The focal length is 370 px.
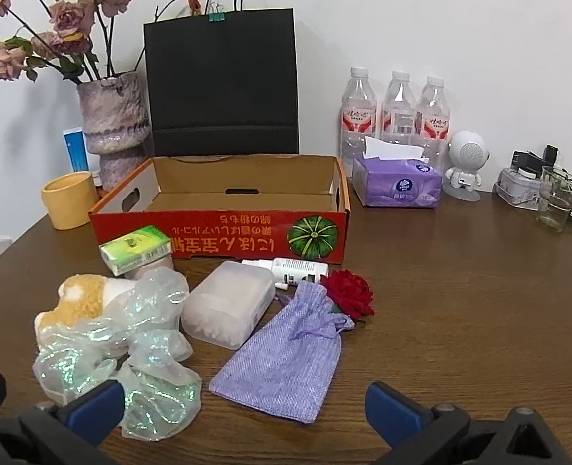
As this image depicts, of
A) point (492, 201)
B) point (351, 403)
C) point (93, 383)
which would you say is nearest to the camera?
point (93, 383)

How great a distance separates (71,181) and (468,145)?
0.747 metres

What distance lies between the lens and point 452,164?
0.694 metres

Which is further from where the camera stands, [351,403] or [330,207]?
[330,207]

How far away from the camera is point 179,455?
8.82 inches

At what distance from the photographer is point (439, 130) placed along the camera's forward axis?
0.641m

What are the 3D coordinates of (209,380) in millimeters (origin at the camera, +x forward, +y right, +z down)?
(290, -64, 125)

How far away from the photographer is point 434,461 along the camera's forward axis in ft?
0.209

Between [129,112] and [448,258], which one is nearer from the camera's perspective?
[448,258]

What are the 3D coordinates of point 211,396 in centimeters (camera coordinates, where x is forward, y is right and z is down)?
(27.5, -6.0, 13.3)

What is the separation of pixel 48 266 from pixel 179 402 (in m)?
0.356

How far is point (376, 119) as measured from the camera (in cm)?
66.6

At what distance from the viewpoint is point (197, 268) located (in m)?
0.446

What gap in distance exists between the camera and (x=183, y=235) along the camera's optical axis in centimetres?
44.4

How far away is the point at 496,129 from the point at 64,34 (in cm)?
81.7

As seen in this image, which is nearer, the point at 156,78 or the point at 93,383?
the point at 93,383

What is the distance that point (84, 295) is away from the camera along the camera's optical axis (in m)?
0.309

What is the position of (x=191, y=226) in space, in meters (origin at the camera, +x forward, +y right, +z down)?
(0.436, -0.114, -0.009)

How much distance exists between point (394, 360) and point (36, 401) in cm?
33.6

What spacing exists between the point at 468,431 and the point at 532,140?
0.823m

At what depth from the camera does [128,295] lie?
29.2 cm

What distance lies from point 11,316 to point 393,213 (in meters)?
0.583

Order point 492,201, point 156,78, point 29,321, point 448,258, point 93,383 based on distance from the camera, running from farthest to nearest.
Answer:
point 492,201 > point 156,78 > point 448,258 > point 29,321 > point 93,383
